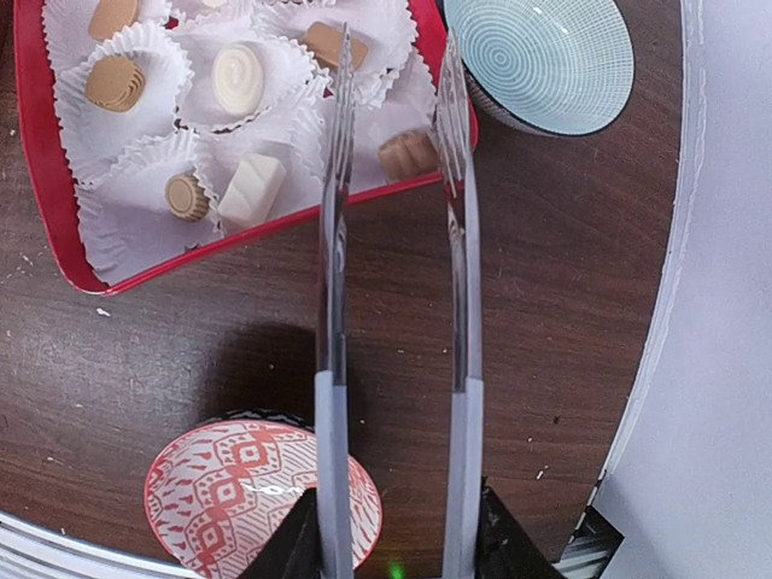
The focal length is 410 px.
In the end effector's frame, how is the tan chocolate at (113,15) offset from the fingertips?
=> Left: 15.1 centimetres, up: 16.0 centimetres, forward: 13.2 centimetres.
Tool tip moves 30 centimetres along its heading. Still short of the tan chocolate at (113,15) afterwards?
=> No.
